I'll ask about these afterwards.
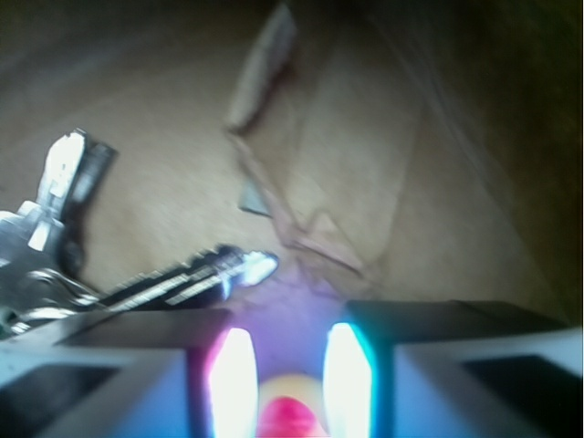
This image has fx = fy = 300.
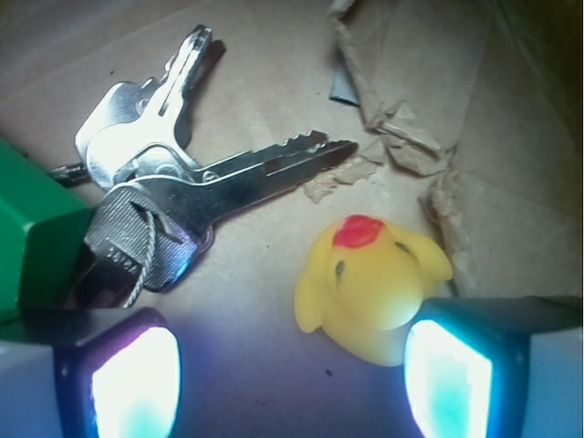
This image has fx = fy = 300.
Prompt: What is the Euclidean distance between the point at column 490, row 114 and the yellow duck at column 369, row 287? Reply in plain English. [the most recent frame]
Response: Approximately 6.2 centimeters.

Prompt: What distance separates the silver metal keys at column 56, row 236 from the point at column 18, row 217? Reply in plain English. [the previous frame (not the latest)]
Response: Straight line: 1.0 centimeters.

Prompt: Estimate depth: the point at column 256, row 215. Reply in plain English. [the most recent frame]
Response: Roughly 8.2 centimeters from the viewpoint.

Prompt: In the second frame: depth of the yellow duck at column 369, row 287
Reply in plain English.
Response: That's 6.5 centimeters.

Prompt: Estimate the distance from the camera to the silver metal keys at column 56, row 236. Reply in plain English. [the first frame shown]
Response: Roughly 6.8 centimeters.

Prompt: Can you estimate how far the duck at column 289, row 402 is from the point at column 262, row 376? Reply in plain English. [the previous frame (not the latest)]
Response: I get 0.9 centimeters.

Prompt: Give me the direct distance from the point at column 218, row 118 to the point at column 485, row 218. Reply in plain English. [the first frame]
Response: I'd say 7.3 centimeters.

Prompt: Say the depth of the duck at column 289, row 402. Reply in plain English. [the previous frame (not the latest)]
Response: Maybe 6.8 centimeters.

